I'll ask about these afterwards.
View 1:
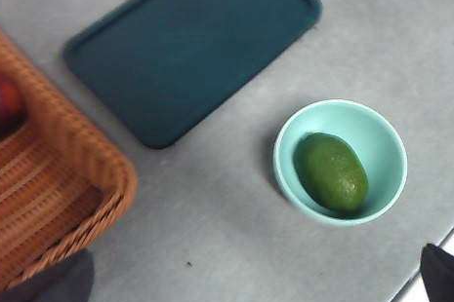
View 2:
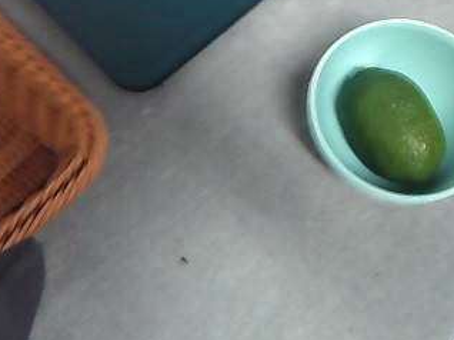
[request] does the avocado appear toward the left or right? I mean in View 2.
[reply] Right.
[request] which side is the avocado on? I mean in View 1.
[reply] Right.
